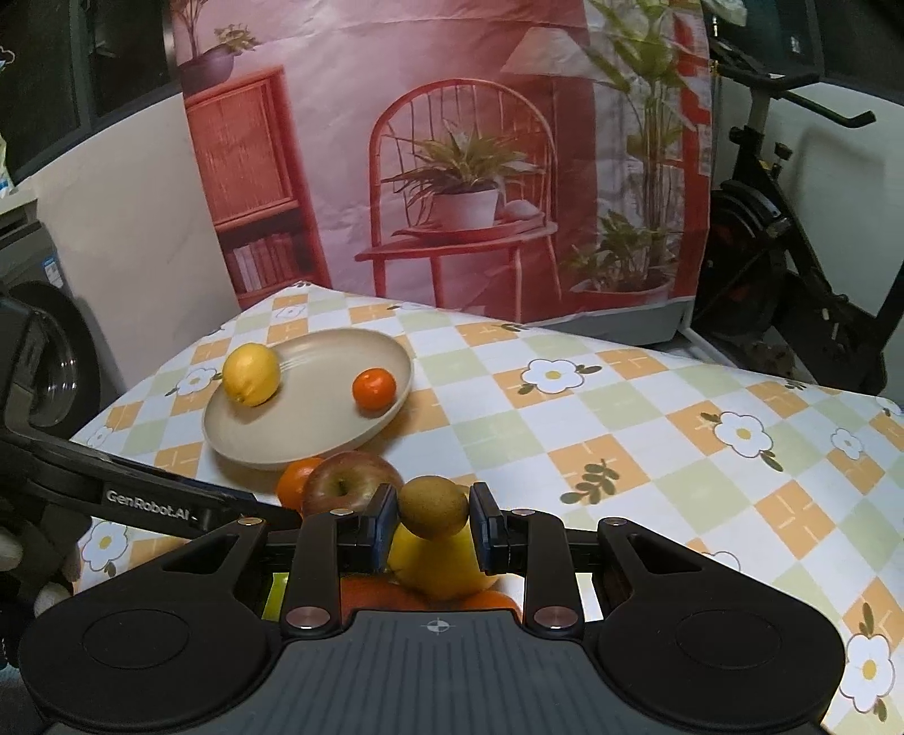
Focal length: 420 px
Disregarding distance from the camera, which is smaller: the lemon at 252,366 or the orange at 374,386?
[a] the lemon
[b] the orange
[b] the orange
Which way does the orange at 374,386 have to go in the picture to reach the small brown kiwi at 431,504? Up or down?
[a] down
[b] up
[a] down
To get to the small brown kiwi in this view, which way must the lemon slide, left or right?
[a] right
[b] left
[a] right
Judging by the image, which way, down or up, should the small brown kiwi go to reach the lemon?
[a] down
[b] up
[b] up
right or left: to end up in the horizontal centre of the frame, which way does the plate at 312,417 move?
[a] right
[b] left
[a] right
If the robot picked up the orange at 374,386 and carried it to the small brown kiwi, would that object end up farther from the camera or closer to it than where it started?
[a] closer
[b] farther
[a] closer
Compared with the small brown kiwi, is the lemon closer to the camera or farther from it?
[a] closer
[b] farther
[b] farther
